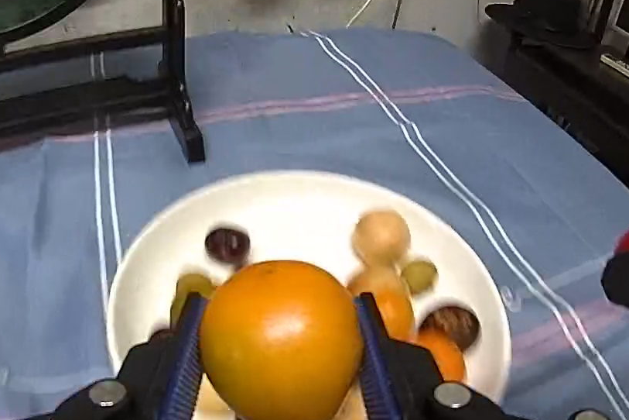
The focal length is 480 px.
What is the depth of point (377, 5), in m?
1.17
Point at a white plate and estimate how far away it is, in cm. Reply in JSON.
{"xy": [491, 311], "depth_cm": 29.0}
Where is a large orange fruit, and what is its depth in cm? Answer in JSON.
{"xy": [282, 350], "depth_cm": 9.0}
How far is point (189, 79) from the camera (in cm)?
55.8
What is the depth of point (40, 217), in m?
0.36
